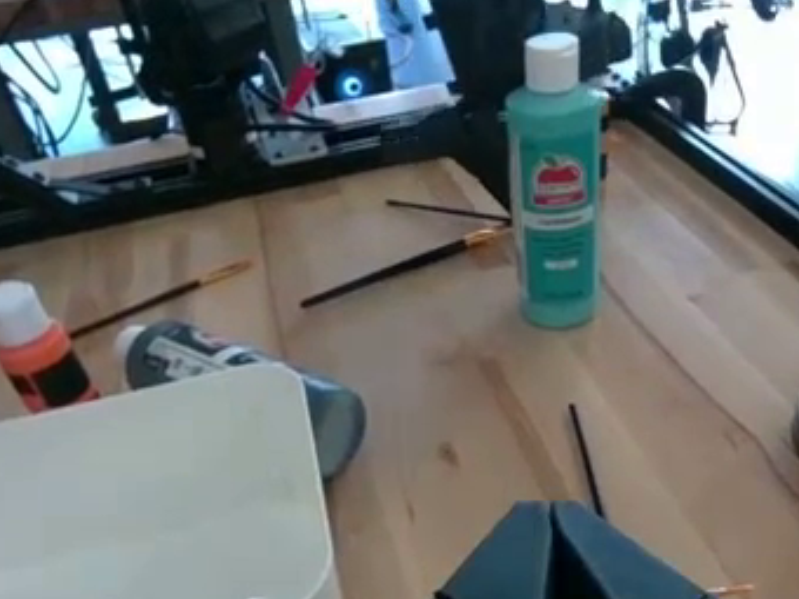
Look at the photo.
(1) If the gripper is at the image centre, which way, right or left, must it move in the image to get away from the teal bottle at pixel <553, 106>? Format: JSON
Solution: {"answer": "left"}
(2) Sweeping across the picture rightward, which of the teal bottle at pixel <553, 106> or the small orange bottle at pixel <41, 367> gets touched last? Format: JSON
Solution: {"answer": "the teal bottle"}
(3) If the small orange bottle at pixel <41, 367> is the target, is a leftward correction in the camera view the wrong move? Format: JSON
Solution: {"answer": "no"}
